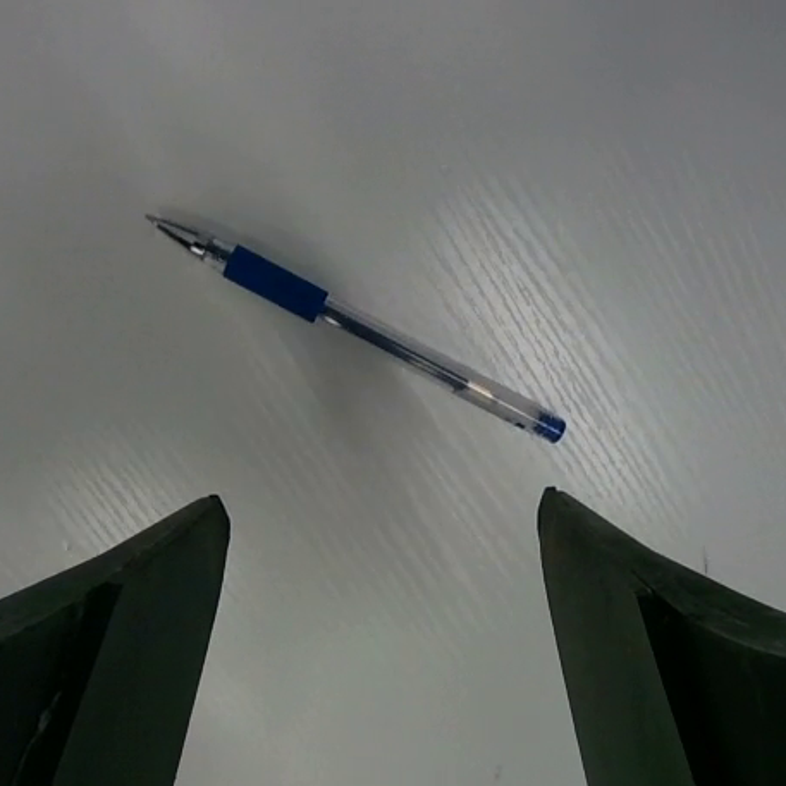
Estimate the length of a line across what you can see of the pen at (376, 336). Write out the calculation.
Physical size ≈ 14.0 cm
Edges: (146, 216), (562, 434)
Apparent size = √((562 − 146)² + (434 − 216)²) = 470 px
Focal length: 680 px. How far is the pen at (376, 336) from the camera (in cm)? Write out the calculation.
Depth = focal length × physical size ÷ apparent size = 680 × 14.0 ÷ 470 = 20.3 cm
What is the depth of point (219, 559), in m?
0.143
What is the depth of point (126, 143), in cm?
18.8
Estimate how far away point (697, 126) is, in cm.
20.0
